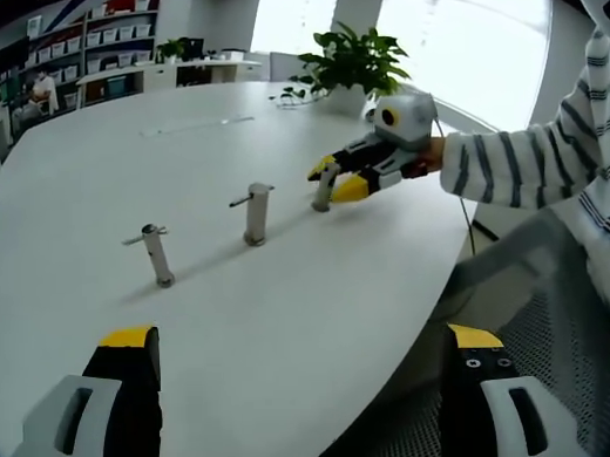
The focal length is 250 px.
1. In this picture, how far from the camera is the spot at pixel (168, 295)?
19 centimeters
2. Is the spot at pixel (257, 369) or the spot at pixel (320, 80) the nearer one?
the spot at pixel (257, 369)
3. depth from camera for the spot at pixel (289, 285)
23 centimeters
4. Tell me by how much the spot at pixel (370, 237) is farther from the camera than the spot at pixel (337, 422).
17 centimeters
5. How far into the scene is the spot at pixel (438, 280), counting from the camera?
27 centimeters
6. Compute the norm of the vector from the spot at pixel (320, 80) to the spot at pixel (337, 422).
92 centimeters
